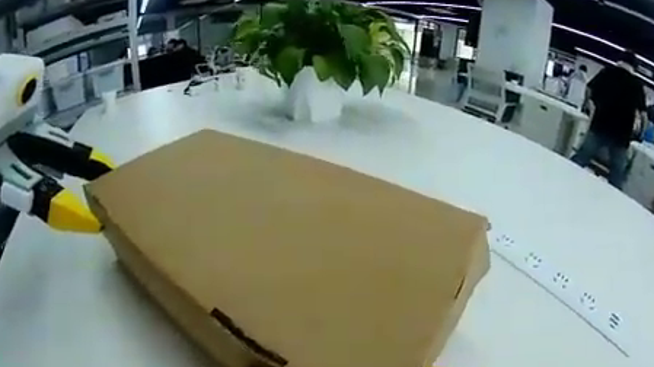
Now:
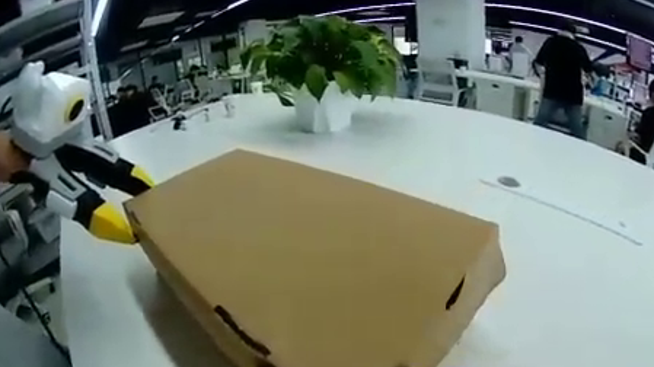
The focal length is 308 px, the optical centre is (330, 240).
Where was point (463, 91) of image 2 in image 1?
[511, 106]
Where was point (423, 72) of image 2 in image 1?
[472, 78]
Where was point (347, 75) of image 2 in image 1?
[329, 61]
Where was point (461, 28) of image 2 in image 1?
[522, 42]
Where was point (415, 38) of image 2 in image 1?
[476, 44]
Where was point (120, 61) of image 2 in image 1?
[178, 14]
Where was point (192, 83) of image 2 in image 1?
hidden
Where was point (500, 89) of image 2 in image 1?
[548, 112]
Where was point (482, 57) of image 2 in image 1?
[540, 77]
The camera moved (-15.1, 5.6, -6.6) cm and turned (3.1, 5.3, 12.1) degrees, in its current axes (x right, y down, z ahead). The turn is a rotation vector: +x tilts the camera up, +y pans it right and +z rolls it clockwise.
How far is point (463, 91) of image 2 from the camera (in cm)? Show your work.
Same point in image 1: (511, 106)
Lens distortion: too large to triangulate
Depth by eye ~ 280.6 cm
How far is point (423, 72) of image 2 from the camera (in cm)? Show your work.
Same point in image 1: (472, 78)
Lens distortion: too large to triangulate
Depth by eye ~ 293.6 cm
